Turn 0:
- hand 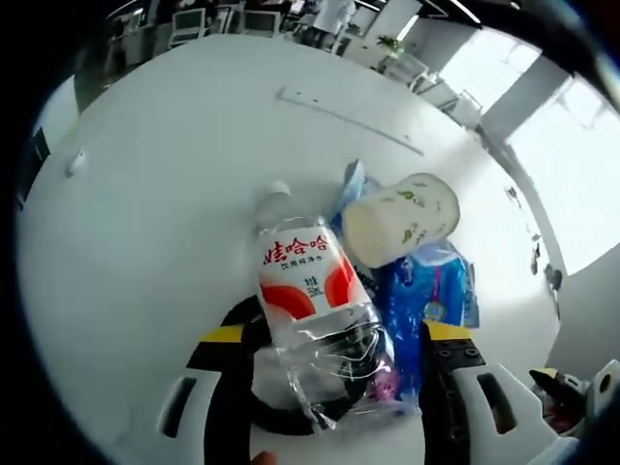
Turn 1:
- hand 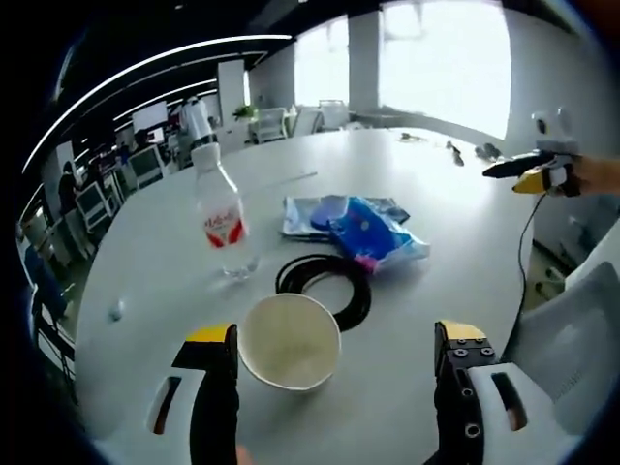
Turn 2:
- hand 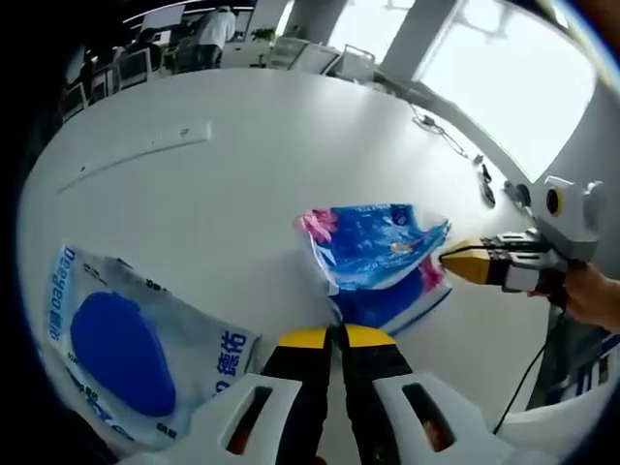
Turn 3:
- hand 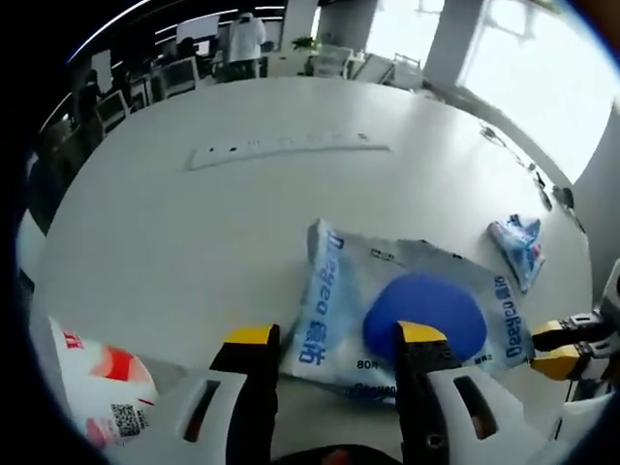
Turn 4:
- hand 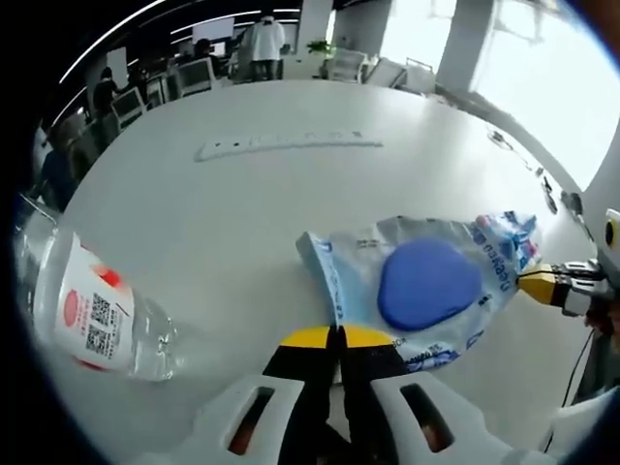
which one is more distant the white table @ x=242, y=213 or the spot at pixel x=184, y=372 the white table @ x=242, y=213
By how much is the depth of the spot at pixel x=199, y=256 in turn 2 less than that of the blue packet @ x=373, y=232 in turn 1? 0.15 m
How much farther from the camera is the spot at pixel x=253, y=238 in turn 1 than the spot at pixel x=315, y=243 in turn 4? 0.19 m
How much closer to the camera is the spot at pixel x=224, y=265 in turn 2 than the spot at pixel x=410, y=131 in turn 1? 1.24 m
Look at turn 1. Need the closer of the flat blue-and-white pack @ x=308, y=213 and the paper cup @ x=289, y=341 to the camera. the paper cup
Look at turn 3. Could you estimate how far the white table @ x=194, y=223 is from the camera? 0.16 m
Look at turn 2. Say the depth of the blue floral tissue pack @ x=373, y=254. 0.15 m
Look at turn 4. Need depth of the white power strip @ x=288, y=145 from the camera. 0.28 m
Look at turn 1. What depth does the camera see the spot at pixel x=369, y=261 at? 0.25 m
